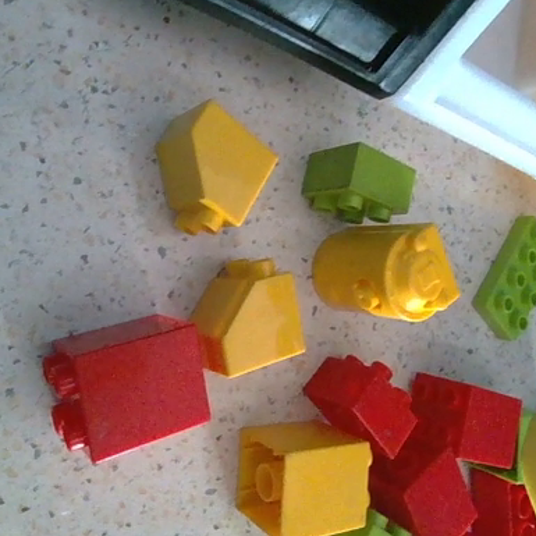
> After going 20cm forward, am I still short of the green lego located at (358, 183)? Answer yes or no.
No.
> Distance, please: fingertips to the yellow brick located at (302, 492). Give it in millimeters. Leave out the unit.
111
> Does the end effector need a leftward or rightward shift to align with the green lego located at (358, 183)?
right
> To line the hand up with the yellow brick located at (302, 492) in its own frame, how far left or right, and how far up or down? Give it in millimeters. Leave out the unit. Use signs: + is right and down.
18, 91
